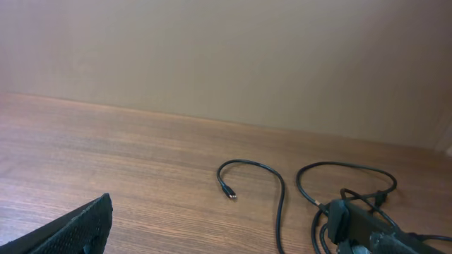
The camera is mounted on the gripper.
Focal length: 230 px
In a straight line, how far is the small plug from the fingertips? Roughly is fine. 29 cm.
